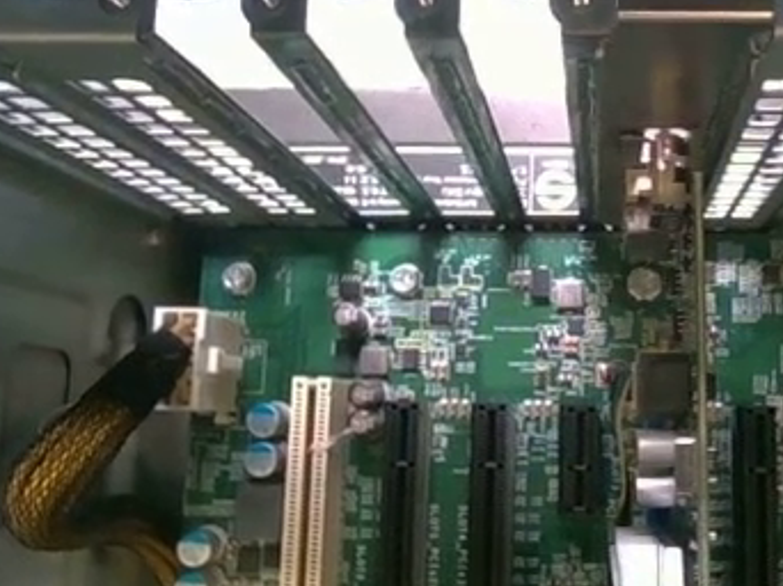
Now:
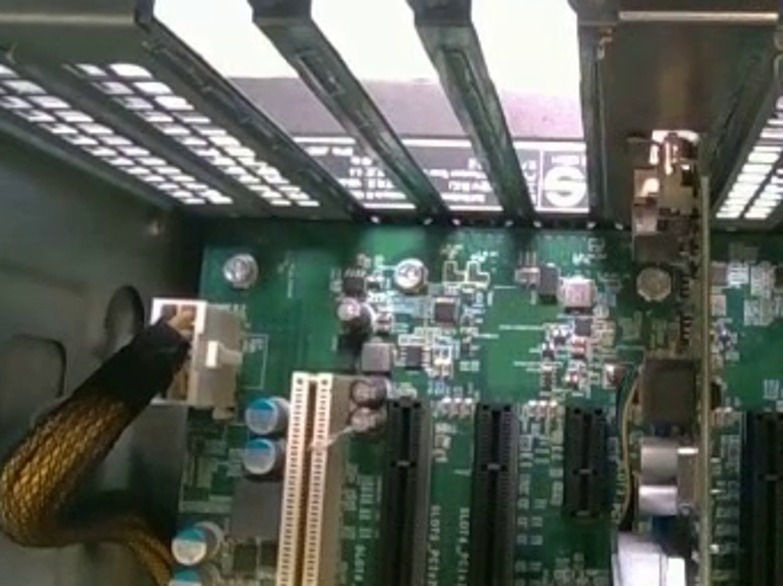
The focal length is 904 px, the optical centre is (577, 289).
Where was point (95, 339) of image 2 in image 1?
[98, 348]
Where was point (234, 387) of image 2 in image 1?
[235, 393]
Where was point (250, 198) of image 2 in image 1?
[248, 206]
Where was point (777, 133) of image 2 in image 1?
[757, 134]
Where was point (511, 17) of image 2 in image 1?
[498, 28]
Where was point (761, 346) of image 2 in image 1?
[750, 342]
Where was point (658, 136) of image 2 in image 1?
[650, 134]
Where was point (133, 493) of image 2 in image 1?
[139, 497]
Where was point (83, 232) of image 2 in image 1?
[85, 243]
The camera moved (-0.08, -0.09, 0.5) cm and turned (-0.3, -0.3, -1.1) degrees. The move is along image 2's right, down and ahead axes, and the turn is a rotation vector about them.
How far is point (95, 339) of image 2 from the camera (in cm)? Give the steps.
Same point in image 1: (98, 348)
Lens distortion: small
Without the rotation = (98, 348) rotated by (0.3, 0.3, 1.1) degrees = (103, 334)
Shift in x = 103 - 95 = 8 px, too small to triangulate
Depth by eye ≈ 19.0 cm
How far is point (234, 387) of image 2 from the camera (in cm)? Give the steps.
Same point in image 1: (235, 393)
Lens distortion: small
Without the rotation = (235, 393) rotated by (0.3, 0.3, 1.1) degrees = (239, 381)
Shift in y = 381 - 387 = -6 px, too small to triangulate
Depth by eye ≈ 21.4 cm
